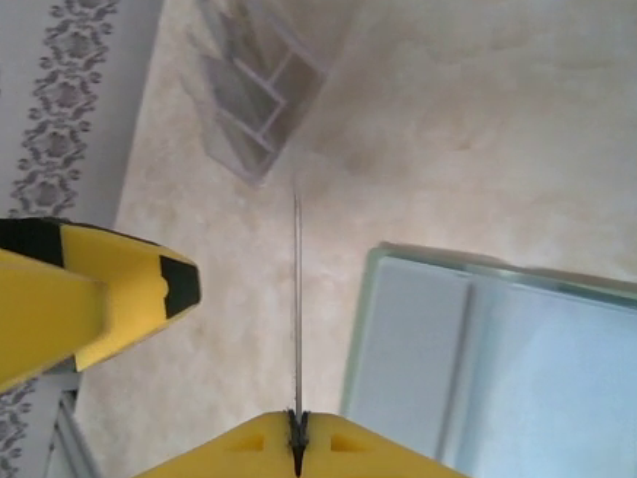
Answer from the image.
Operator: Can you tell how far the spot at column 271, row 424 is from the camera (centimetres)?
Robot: 8.5 centimetres
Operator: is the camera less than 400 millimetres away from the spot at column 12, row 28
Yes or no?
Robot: no
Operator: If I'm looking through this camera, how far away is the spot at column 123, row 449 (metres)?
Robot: 0.521 metres
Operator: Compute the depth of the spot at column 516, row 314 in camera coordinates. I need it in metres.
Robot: 0.215 metres
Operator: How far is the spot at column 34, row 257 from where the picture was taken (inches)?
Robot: 8.5 inches
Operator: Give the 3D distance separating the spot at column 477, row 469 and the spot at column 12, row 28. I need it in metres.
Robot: 0.644 metres
